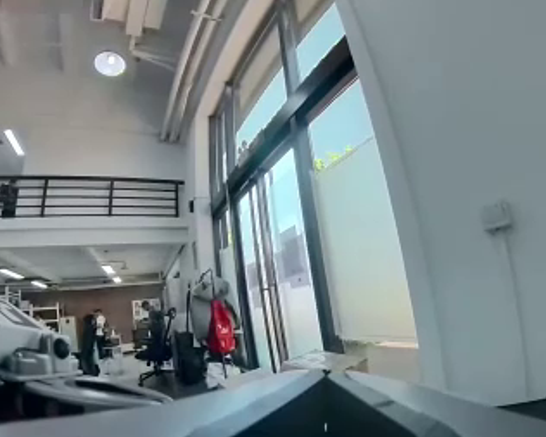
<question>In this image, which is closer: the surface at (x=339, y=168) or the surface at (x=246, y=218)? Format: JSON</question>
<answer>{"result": "surface at (x=339, y=168)"}</answer>
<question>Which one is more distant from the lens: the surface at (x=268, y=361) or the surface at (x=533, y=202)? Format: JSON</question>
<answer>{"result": "surface at (x=268, y=361)"}</answer>
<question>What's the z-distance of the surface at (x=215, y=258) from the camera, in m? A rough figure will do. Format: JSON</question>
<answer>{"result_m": 4.1}</answer>
